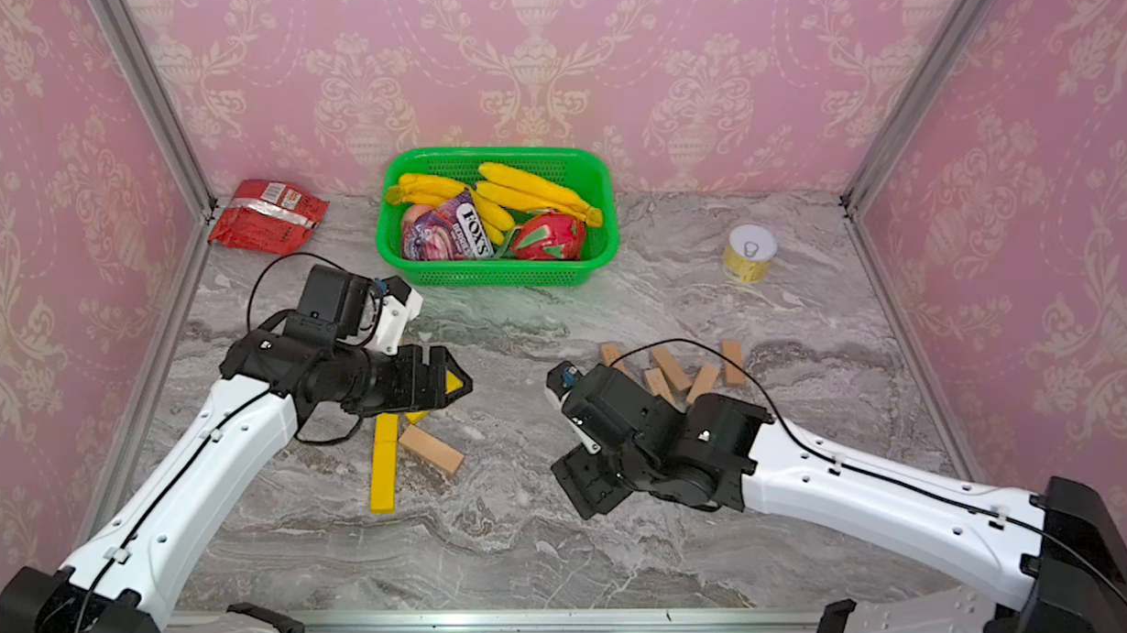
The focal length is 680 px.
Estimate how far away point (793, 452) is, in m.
0.514
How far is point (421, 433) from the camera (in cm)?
93.3
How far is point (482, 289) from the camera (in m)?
1.105
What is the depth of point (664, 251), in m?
1.162
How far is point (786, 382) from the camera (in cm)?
99.7
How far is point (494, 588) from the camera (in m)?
0.824
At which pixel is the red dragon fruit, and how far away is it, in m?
(557, 237), 1.059 m
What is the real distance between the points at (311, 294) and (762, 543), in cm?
64.1
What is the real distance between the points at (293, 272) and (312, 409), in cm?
58.6
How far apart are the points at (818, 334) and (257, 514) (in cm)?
85.5
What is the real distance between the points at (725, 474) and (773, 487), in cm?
3.5
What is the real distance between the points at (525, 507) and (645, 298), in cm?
39.4
